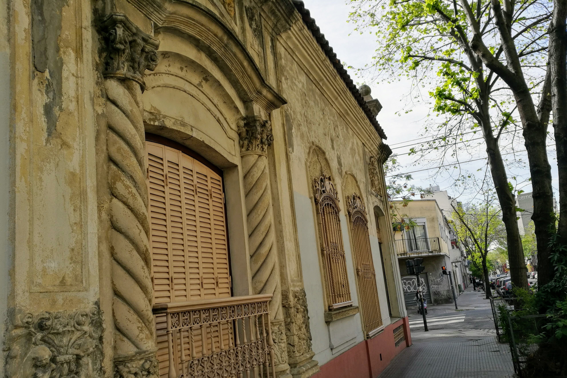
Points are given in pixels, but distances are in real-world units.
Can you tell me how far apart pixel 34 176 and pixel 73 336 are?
988 millimetres

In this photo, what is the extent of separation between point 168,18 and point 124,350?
9.90 ft

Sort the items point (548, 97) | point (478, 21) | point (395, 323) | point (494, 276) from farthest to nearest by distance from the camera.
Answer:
point (494, 276) > point (395, 323) > point (478, 21) > point (548, 97)

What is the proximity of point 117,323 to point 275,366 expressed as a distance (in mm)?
2570

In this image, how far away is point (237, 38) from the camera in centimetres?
549

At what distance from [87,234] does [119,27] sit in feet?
5.40

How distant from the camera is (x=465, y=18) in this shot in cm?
1134

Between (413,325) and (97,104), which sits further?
(413,325)

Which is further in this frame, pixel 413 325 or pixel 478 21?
pixel 413 325

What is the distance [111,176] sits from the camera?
3525 millimetres

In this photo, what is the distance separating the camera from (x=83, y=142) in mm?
3234

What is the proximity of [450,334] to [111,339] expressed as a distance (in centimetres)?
1488

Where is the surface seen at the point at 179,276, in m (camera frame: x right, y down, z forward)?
(-1.03, 0.87, 4.71)

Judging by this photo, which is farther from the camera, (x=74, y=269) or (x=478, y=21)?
(x=478, y=21)

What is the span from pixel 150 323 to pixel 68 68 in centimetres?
189

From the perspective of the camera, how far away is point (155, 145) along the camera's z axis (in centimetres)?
476

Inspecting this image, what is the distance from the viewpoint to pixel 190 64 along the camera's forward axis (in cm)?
520

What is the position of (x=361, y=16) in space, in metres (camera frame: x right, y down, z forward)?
(1.98, -4.38, 11.99)

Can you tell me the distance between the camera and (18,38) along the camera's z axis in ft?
9.41

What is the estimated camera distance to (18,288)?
2588mm

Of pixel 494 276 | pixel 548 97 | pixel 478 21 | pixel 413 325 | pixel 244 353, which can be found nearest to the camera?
pixel 244 353

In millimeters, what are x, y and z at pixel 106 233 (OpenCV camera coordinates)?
(-1287, 319, 3424)

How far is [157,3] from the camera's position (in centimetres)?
422
